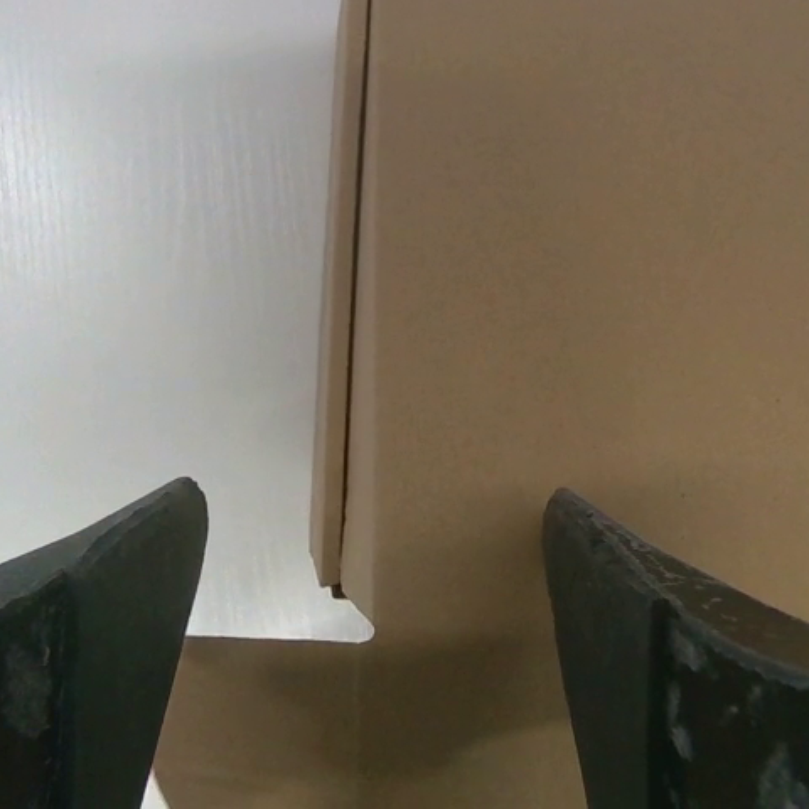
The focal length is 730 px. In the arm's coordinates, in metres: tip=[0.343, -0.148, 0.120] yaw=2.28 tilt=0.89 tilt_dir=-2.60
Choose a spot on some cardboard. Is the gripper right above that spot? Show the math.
Cardboard: pixel (733, 282)
Spot straight below the gripper: (372, 493)
Gap right in the picture: about 0.089 m
Gap up in the picture: about 0.048 m
Picture right, in the arm's axes = (cos(yaw), sin(yaw)) = (cos(2.28), sin(2.28)) = (-0.651, 0.759)
Picture up, in the arm's axes = (-sin(yaw), cos(yaw)) = (-0.759, -0.651)
Move = gap right * picture right + gap up * picture up = 0.089 * (-0.651, 0.759) + 0.048 * (-0.759, -0.651) = (-0.094, 0.036) m
Target = tip + move = (0.343, -0.148) + (-0.094, 0.036) = (0.249, -0.112) m
Length of the move = sqrt((-0.094)^2 + 0.036^2) = 0.101 m
Lined up (within 0.02 m)? 0.101 >= 0.02, so no
